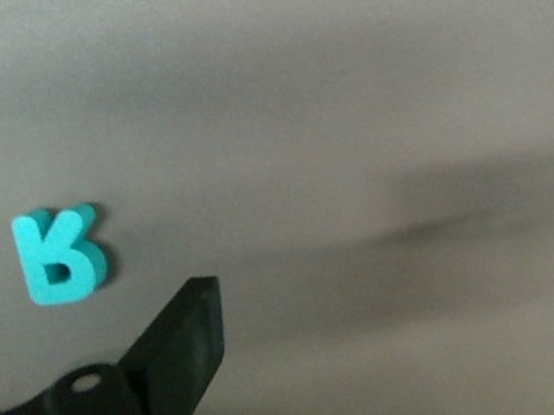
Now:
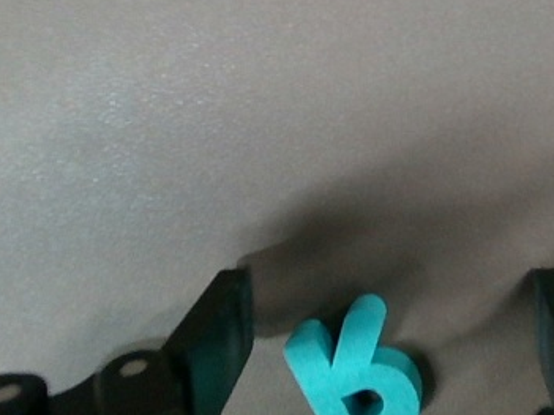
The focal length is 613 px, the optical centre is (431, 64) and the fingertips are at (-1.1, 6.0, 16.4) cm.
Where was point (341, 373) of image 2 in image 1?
[47, 248]
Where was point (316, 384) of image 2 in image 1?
[28, 250]
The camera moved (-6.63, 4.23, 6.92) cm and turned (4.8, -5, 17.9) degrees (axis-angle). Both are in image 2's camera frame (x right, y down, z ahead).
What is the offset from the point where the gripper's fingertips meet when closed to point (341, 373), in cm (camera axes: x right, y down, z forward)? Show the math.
Same point in image 1: (47, 248)
Lens distortion: small
Corrected for the turn = (47, 248) rotated by (-4.8, 5, -17.9) degrees = (186, 397)
Shift in x = 186 − 341 = -155 px
Pixels from centre = 186 − 431 = -245 px
Depth = (focal length × move right − pixels from centre × move ahead) / shift = (613 × (-6.63) − (-245) × 6.92) / (-155) = (-4064.19 − (-1695.4)) / (-155) = -2368.79 / (-155) = 15.3 cm
Right of the camera = (x − centre x) × depth / focal length = (341 − 431) × 15.3 / 613 = -2.2 cm
Down from the camera = (y − centre y) × depth / focal length = (373 − 64) × 15.3 / 613 = 7.7 cm
Offset = (right, down, depth) − fingertips = (-2.2, 7.7, 15.3) − (-1.1, 6.0, 16.4) = (-1.1, 1.7, -1.1) cm
Between the fingers? maybe
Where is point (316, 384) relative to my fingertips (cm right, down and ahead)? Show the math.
Same point in image 1: (28, 250)
Lens distortion: small
Corrected for the turn = (28, 250) rotated by (-4.8, 5, -17.9) degrees = (169, 404)
Shift in x = 169 − 316 = -147 px
Pixels from centre = 169 − 431 = -262 px
Depth = (focal length × move right − pixels from centre × move ahead) / shift = (613 × (-6.63) − (-262) × 6.92) / (-147) = (-4064.19 − (-1813.04)) / (-147) = -2251.15 / (-147) = 15.3 cm
Right of the camera = (x − centre x) × depth / focal length = (316 − 431) × 15.3 / 613 = -2.9 cm
Down from the camera = (y − centre y) × depth / focal length = (384 − 64) × 15.3 / 613 = 8.0 cm
Offset = (right, down, depth) − fingertips = (-2.9, 8.0, 15.3) − (-1.1, 6.0, 16.4) = (-1.8, 2.0, -1.1) cm
Between the fingers? no
